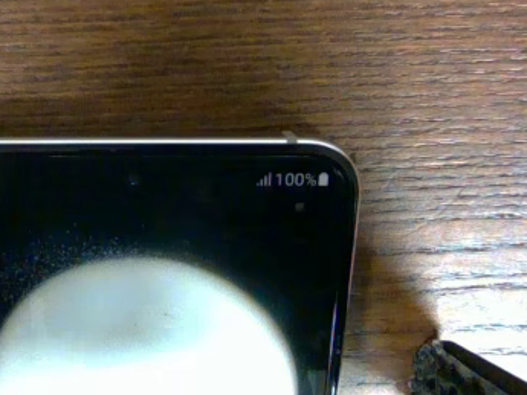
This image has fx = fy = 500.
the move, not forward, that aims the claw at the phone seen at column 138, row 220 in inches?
0.3 left; 1.3 up

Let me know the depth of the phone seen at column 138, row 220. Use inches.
3.1

